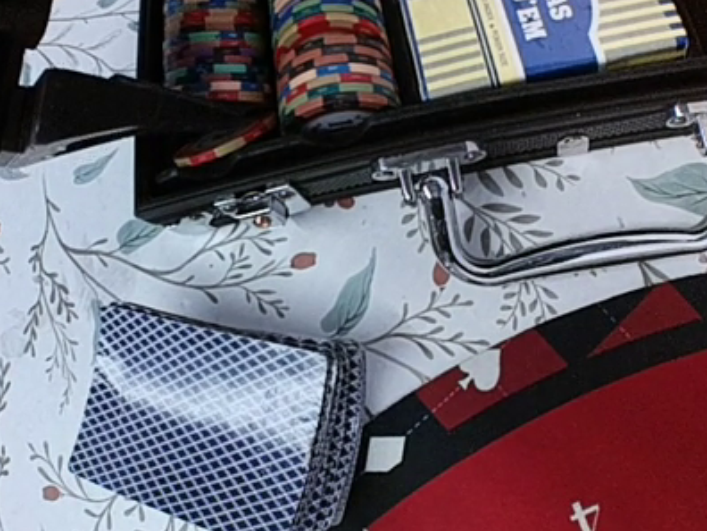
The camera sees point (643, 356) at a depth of 17.5cm.
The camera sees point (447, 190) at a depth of 18.3cm.
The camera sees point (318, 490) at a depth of 17.2cm.
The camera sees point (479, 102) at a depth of 16.9cm.
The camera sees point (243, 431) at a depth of 17.6cm.
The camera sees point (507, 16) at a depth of 18.5cm.
